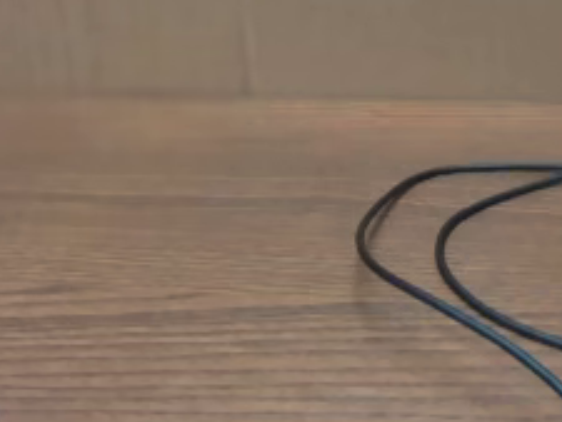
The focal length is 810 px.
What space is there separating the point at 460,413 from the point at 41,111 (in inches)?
17.41

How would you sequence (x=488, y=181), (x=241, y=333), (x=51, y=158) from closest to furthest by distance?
(x=241, y=333)
(x=488, y=181)
(x=51, y=158)

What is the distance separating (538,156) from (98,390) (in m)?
0.31

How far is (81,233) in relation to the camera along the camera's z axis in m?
0.49

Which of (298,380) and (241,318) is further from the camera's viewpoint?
(241,318)

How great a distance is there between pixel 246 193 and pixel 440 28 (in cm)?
20.2

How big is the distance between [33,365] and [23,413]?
0.096 feet

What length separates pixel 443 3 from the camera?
1.900ft

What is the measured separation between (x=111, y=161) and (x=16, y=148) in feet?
0.26

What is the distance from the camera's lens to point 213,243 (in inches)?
18.46

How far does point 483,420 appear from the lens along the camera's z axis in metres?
0.34

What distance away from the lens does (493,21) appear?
0.58 meters

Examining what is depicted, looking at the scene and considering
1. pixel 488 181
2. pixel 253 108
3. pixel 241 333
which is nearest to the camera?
pixel 241 333

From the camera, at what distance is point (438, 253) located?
0.44 metres

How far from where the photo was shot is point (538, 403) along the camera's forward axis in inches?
13.38

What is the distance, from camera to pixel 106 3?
2.096 ft

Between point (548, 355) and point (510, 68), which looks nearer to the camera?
point (548, 355)

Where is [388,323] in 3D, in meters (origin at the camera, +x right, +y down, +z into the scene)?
(0.053, 0.053, 0.393)

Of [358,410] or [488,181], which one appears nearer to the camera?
[358,410]

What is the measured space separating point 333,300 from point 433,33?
268 mm

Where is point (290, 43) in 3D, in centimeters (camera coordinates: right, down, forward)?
(0.9, -12.9, 62.2)

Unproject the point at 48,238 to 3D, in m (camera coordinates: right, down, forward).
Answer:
(-0.132, 0.015, 0.491)

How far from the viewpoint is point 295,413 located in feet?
1.15
